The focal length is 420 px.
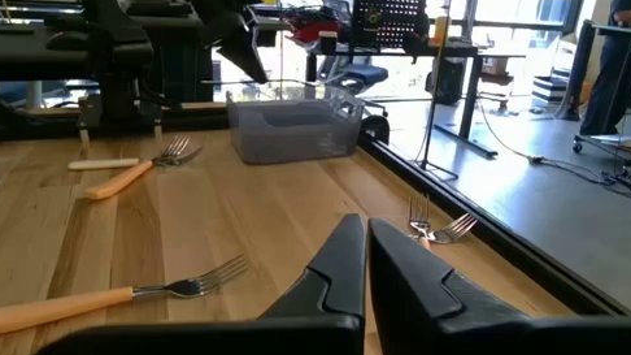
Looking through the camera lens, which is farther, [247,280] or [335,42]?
[335,42]

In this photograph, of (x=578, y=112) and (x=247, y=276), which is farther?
(x=578, y=112)

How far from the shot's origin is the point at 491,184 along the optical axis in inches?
106.72

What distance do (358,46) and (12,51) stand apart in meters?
1.854

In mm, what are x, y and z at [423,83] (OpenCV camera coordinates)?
(1029, -885, 3922)

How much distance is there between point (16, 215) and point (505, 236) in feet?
1.671

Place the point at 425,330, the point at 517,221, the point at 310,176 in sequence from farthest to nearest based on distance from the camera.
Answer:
the point at 517,221 > the point at 310,176 > the point at 425,330

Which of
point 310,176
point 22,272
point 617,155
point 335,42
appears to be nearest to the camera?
point 22,272

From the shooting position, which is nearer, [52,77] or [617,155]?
[52,77]

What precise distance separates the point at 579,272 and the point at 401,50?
5.129 feet

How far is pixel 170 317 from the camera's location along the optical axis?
329mm

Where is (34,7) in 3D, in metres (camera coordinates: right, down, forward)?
(-1.793, -1.087, 2.715)

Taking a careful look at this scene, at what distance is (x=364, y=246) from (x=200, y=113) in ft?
2.389

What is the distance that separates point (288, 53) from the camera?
115.17 inches

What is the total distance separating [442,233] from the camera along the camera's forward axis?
1.517 feet

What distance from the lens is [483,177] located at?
2820 mm

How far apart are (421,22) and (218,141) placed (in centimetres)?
221.5

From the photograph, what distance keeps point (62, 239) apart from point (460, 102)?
3.706 m

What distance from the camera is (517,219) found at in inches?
90.16

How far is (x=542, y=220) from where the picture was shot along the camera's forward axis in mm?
2289

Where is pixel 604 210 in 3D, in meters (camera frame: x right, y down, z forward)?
(1.735, 0.196, 2.447)

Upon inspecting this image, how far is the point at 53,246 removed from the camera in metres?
0.404

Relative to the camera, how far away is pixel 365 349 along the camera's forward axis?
30.8 cm
